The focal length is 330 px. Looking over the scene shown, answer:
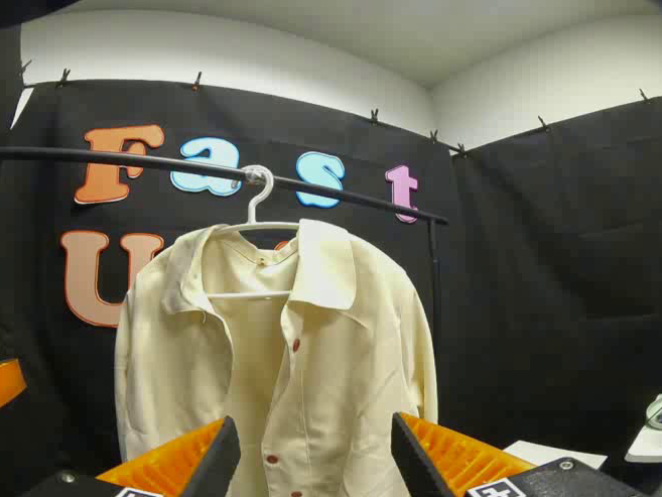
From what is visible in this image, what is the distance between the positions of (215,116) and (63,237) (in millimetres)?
709

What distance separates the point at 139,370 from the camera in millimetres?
341

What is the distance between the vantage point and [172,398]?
0.355 m

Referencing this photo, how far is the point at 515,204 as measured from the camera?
1.375 meters

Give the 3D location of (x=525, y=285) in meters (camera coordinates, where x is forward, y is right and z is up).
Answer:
(1.262, 0.887, -0.171)

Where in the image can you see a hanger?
(268,187)

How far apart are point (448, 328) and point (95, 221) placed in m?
1.466

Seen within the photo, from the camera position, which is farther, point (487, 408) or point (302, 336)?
point (487, 408)

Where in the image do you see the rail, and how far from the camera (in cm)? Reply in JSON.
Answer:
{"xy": [113, 159], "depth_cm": 32.7}

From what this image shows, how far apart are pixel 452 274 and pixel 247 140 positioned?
3.615ft

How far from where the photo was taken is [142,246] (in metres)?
0.825

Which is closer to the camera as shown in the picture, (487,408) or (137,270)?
(137,270)

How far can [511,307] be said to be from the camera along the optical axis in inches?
50.83

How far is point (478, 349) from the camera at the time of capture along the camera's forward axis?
1.359m

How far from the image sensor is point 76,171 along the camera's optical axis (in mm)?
749

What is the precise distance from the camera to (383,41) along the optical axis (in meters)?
2.168

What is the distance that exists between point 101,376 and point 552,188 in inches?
76.85

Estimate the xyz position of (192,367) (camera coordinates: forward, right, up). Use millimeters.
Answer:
(356, -175, -171)
